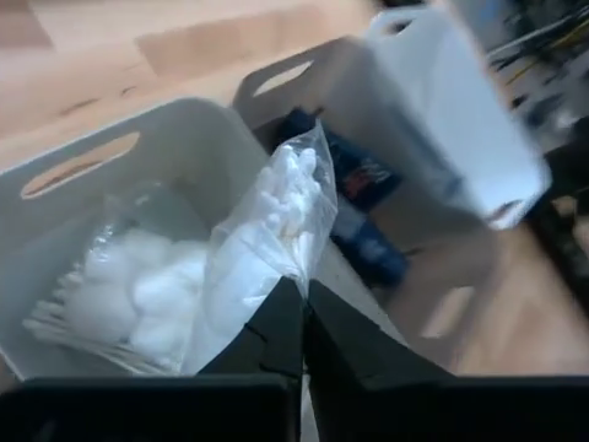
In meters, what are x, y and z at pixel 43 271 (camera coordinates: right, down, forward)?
(-0.129, 0.026, 0.193)

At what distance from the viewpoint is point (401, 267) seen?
306 millimetres

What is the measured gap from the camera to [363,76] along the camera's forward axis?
30.3cm

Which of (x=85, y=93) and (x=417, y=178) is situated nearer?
(x=85, y=93)

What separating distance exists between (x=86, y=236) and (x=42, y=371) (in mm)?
72

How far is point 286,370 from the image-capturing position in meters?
0.060

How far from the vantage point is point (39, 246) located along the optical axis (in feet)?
0.643

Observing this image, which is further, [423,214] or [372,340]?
[423,214]

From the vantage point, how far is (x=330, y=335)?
0.073 meters

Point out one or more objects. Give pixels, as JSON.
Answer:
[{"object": "clear puff packet", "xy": [250, 260]}]

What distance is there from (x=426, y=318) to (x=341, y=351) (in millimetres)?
232

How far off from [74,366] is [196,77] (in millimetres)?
214

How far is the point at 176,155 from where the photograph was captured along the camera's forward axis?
22.0cm

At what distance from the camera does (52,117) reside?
0.736ft

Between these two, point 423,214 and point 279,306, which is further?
point 423,214

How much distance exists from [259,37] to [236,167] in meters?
0.194

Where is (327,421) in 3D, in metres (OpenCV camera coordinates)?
(0.006, 0.040, 0.078)

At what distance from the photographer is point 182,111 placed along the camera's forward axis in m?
0.187
